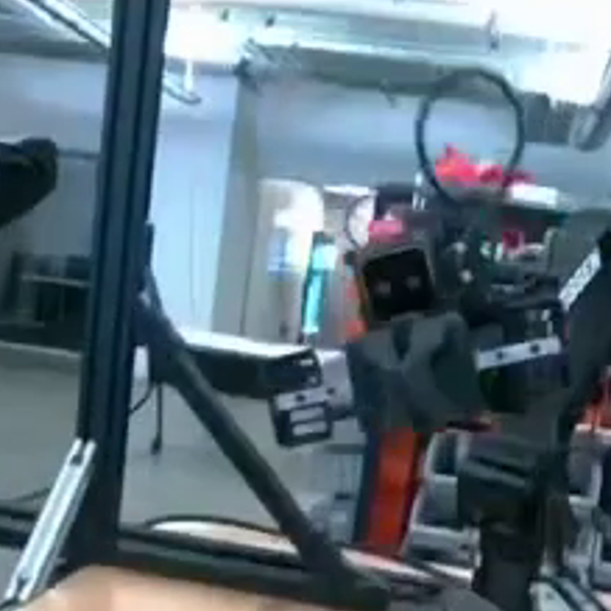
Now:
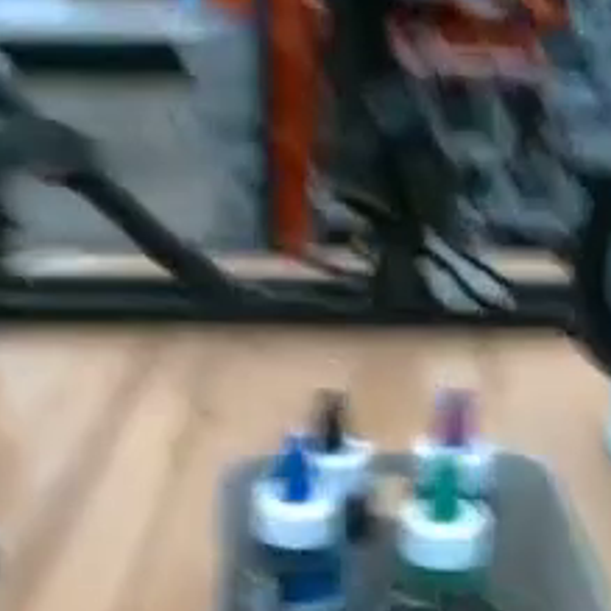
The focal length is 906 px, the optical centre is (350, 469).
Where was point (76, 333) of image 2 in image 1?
[202, 589]
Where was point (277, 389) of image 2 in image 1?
out of view
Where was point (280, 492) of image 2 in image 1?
out of view
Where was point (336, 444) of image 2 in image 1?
out of view
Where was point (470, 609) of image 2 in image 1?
on the gripper
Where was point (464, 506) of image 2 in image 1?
out of view
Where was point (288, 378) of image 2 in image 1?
out of view
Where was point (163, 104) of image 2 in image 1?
hidden
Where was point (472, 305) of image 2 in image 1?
out of view
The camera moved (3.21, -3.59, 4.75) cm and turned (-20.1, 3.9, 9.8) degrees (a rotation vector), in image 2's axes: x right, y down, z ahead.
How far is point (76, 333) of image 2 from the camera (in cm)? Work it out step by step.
Same point in image 1: (202, 589)
Lens distortion: small
Corrected for the turn = (202, 589) rotated by (20.1, -3.9, -9.8) degrees = (131, 298)
Parallax in x = 131 - 76 = 55 px
Pixels from centre = 131 - 350 = -219 px
Depth = (focal length * move right - pixels from centre * move ahead) / parallax = (906 * 3.21 - (-219) * 4.75) / 55 = (2908.26 - (-1040.25)) / 55 = 3948.51 / 55 = 71.8 cm
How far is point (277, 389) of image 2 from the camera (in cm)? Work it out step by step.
Same point in image 1: out of view, so can't triangulate
Estimated depth: about 61.9 cm
